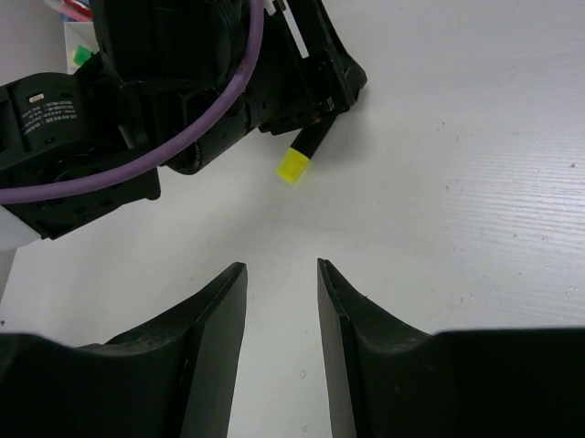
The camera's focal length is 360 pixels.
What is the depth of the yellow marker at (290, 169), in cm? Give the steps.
Actual size ≈ 3.1 cm
Edge pixels: (285, 179), (300, 153)
Size in the image = √((300 - 285)² + (179 - 153)²) = 30 px
Depth = focal length · actual size / size in the image = 360 · 3.1 / 30 = 37.2 cm
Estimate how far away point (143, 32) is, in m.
0.165
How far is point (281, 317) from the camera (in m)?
0.356
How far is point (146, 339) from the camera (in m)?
0.071
